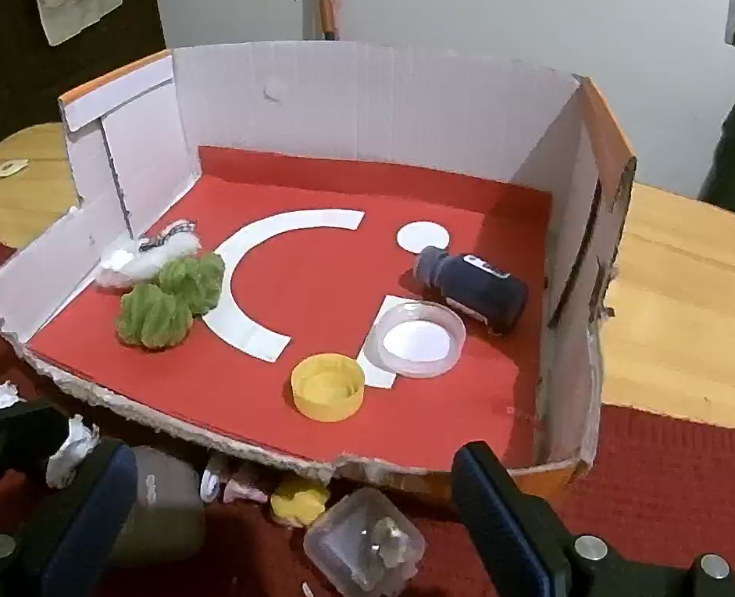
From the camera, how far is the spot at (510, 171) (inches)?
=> 11.3 inches
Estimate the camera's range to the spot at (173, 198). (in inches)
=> 13.2 inches
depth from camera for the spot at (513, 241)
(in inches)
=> 11.5 inches
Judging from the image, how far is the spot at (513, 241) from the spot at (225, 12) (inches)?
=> 57.4 inches
